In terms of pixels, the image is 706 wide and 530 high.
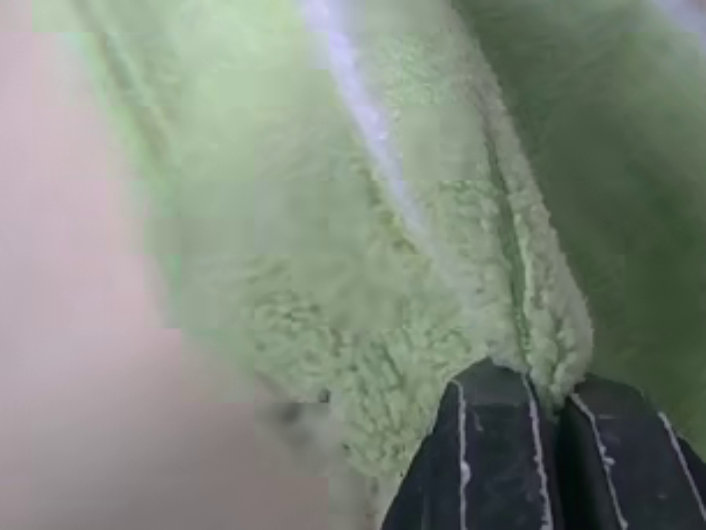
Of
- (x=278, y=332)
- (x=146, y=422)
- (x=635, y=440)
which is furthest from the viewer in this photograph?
(x=146, y=422)

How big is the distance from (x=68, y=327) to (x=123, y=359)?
0.73 inches

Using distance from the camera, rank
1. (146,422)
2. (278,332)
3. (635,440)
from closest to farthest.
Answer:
(635,440)
(278,332)
(146,422)

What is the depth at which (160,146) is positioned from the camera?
0.616 ft

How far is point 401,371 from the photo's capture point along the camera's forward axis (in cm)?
12.8

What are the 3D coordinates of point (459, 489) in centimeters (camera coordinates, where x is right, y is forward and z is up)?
(0.8, 6.7, -1.7)

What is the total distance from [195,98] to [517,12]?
64 millimetres

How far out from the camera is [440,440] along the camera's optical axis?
7.3cm

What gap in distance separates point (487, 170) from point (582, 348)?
24 millimetres

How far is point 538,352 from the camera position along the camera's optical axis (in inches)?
3.35

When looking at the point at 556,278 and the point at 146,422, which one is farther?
the point at 146,422

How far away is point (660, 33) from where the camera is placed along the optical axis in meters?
0.150

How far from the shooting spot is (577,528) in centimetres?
7.0

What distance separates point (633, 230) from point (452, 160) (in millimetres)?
46

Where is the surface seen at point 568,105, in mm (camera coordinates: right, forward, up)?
(35, 148, 26)

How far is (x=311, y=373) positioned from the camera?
140mm

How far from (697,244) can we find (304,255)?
0.198ft

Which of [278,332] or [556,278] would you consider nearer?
[556,278]

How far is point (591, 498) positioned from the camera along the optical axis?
0.227 feet

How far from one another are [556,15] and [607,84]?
0.018 meters

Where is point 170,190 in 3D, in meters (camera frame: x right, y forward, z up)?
(-0.035, 0.183, 0.014)

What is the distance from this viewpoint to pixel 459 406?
0.078 metres
